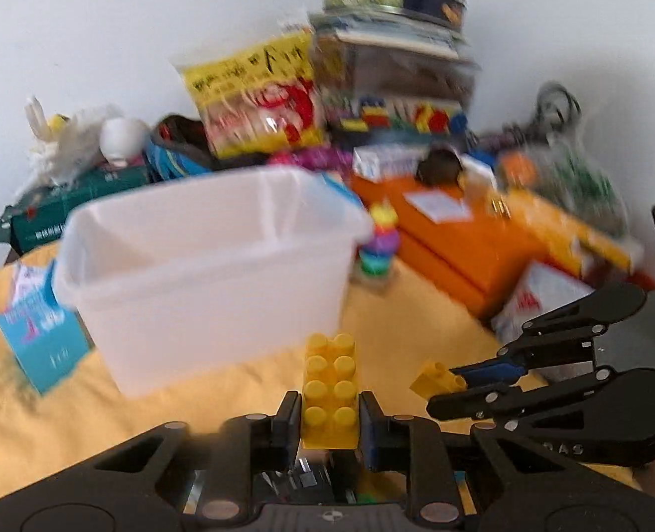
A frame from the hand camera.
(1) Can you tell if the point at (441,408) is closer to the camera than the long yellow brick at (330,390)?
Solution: No.
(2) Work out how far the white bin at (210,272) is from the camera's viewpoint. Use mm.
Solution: Roughly 262 mm.
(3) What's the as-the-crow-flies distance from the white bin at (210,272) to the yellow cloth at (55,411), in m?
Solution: ~0.211 m
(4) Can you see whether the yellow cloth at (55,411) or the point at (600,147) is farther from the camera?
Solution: My answer is the point at (600,147).
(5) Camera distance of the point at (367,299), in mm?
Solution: Somewhere near 443 mm.
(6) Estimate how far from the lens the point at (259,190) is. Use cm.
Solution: About 42.2 cm.
